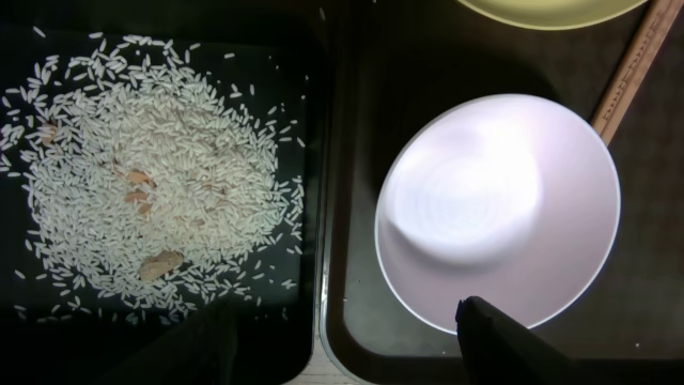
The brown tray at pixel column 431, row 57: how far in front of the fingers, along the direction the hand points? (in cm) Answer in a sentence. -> The fingertips would draw even with the brown tray at pixel column 431, row 57 after a forward move of 13.2 cm.
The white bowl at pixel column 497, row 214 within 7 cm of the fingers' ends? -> no
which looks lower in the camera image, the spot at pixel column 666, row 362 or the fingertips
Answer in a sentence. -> The spot at pixel column 666, row 362 is lower in the camera image.
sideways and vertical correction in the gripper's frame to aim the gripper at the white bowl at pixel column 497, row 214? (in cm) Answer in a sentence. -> The sideways and vertical offset from the gripper's axis to the white bowl at pixel column 497, row 214 is 9.4 cm to the right and 3.2 cm down.
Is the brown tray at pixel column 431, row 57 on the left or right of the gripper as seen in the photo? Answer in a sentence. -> In the photo, the brown tray at pixel column 431, row 57 is found to the right of the gripper.
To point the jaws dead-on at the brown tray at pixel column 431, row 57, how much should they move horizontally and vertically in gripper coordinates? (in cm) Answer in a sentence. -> The alignment correction needed for the brown tray at pixel column 431, row 57 in the tool frame is 4.8 cm to the right and 5.6 cm up.
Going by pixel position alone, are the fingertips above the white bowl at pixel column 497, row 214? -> No.
